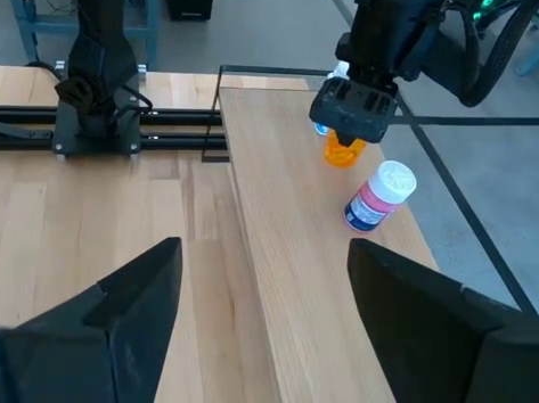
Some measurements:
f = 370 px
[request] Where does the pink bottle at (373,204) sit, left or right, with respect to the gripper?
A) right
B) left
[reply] A) right
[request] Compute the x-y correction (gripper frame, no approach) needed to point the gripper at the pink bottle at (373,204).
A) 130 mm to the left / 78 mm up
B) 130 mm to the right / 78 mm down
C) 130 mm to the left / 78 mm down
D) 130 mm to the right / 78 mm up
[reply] B) 130 mm to the right / 78 mm down
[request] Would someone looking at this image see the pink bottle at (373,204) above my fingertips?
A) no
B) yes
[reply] B) yes
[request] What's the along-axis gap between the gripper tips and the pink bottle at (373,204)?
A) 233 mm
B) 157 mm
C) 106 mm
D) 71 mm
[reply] A) 233 mm
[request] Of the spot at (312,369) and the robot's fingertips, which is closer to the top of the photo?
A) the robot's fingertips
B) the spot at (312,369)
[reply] A) the robot's fingertips
